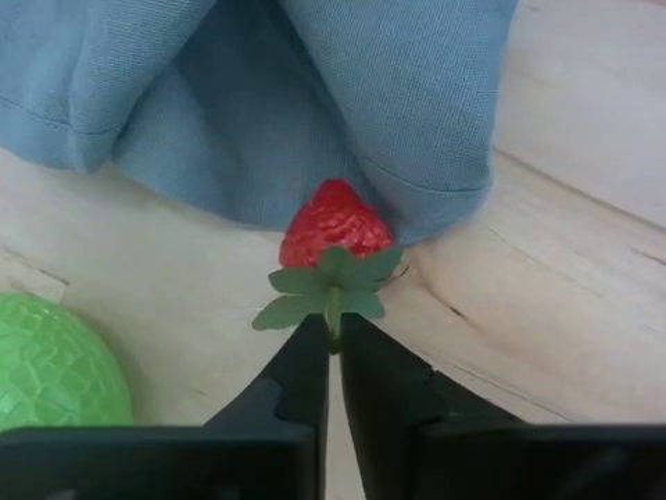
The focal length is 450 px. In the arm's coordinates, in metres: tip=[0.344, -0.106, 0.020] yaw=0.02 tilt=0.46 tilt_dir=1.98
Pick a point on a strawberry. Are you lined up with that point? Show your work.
Strawberry: at (329, 228)
Where the gripper would land: (343, 319)
Offset right in the image ~ -0.001 m
Offset up in the image ~ 0.025 m
Image right, in the arm's axes = (cos(yaw), sin(yaw)) = (cos(0.02), sin(0.02)) = (1.000, 0.020)
Image up, in the arm's axes = (-sin(yaw), cos(yaw)) = (-0.020, 1.000)
Move = offset right * image right + offset up * image up = -0.001 * (1.000, 0.020) + 0.025 * (-0.020, 1.000) = (-0.002, 0.025) m
New position = tip + move = (0.344, -0.106) + (-0.002, 0.025) = (0.342, -0.081) m
Length of the move = sqrt((-0.002)**2 + 0.025**2) = 0.025 m
Lined up (within 0.02 m)? 0.025 >= 0.02, so no
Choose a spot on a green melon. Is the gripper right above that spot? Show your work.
Green melon: at (20, 375)
Where the gripper would land: (343, 319)
Offset right in the image ~ -0.079 m
Offset up in the image ~ -0.012 m
Image right, in the arm's axes = (cos(yaw), sin(yaw)) = (cos(0.02), sin(0.02)) = (1.000, 0.020)
Image up, in the arm's axes = (-sin(yaw), cos(yaw)) = (-0.020, 1.000)
Move = offset right * image right + offset up * image up = -0.079 * (1.000, 0.020) + (-0.012) * (-0.020, 1.000) = (-0.079, -0.014) m
New position = tip + move = (0.344, -0.106) + (-0.079, -0.014) = (0.265, -0.120) m
Length of the move = sqrt((-0.079)**2 + (-0.014)**2) = 0.080 m
Lined up (within 0.02 m)? 0.080 >= 0.02, so no
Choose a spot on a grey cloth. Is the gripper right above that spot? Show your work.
Grey cloth: at (260, 96)
Where the gripper would land: (343, 319)
Offset right in the image ~ -0.026 m
Offset up in the image ~ 0.072 m
Image right, in the arm's axes = (cos(yaw), sin(yaw)) = (cos(0.02), sin(0.02)) = (1.000, 0.020)
Image up, in the arm's axes = (-sin(yaw), cos(yaw)) = (-0.020, 1.000)
Move = offset right * image right + offset up * image up = -0.026 * (1.000, 0.020) + 0.072 * (-0.020, 1.000) = (-0.027, 0.071) m
New position = tip + move = (0.344, -0.106) + (-0.027, 0.071) = (0.317, -0.035) m
Length of the move = sqrt((-0.027)**2 + 0.071**2) = 0.076 m
Lined up (within 0.02 m)? 0.076 >= 0.02, so no
